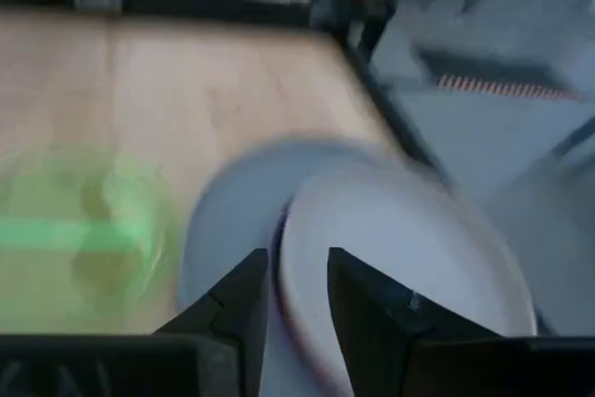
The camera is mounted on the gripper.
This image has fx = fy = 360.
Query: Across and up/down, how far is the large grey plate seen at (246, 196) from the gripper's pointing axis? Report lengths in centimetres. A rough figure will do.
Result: 2cm left; 4cm down
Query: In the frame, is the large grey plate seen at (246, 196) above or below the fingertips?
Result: above
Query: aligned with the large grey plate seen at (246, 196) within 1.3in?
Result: no
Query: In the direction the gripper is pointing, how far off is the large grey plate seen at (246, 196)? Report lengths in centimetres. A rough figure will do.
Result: 18cm
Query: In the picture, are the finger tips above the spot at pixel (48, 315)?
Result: yes
